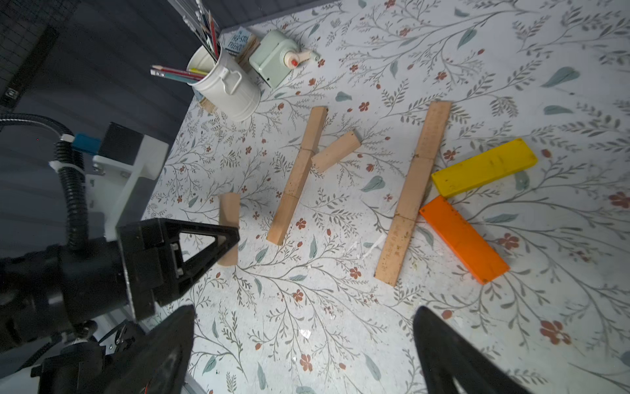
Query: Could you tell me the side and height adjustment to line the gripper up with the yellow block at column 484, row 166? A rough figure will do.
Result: Right: 20 cm / up: 0 cm
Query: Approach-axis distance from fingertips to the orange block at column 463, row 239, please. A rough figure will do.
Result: 13 cm
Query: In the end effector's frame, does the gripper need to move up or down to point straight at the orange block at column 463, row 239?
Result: Down
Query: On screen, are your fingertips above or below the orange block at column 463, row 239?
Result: Below
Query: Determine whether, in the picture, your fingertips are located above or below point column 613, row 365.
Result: Above
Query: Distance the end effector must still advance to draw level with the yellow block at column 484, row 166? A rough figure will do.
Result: 17 cm
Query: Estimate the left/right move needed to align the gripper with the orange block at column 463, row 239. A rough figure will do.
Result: Right: 17 cm
